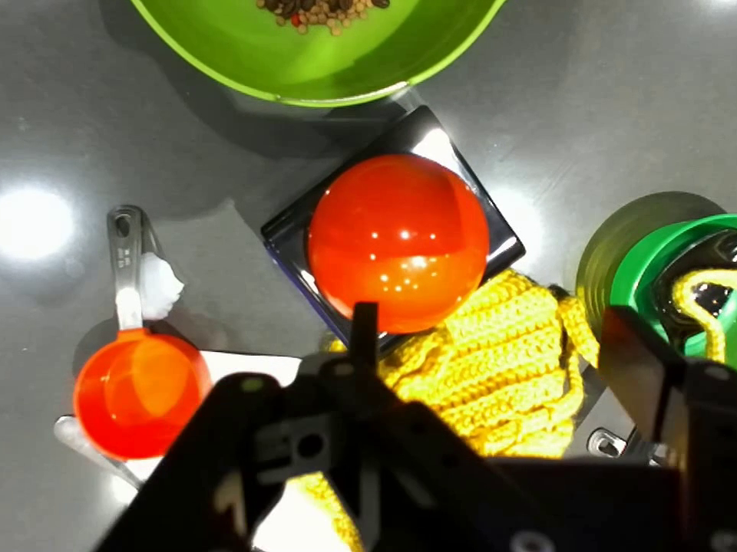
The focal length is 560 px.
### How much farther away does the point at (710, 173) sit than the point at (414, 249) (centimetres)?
11.8

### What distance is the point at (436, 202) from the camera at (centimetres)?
25.1

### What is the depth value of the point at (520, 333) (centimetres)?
35.6

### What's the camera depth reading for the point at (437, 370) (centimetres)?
32.7

